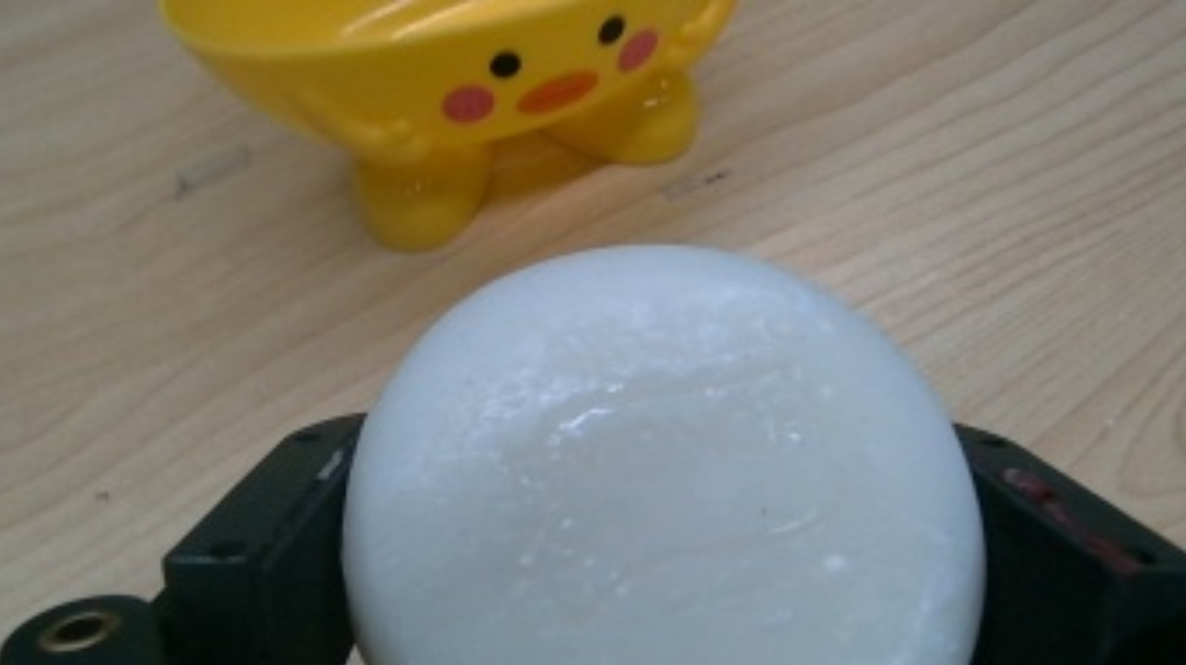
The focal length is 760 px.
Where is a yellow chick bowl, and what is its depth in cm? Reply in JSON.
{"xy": [418, 78], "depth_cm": 13.3}
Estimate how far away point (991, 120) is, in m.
0.190
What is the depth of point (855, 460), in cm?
7.5
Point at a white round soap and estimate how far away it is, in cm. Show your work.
Position in the image: (662, 561)
Opposite edges: (348, 542), (981, 542)
Size in the image = 981 − 348 = 633 px
Real size ≈ 6.4 cm
Depth = focal length × real size / size in the image = 760 × 6.4 / 633 = 7.7 cm
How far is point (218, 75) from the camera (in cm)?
14.1
